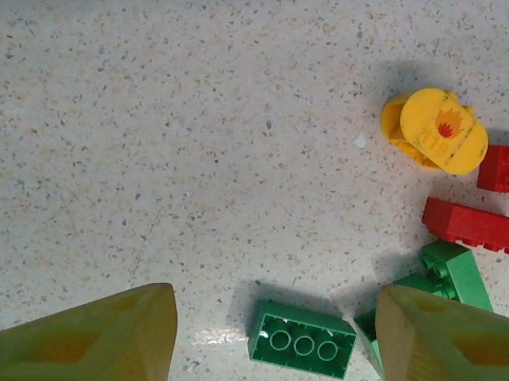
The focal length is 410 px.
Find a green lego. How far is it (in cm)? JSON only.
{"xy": [296, 338], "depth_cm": 25.7}
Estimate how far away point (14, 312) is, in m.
0.25
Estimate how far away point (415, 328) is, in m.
0.07
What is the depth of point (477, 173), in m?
0.29
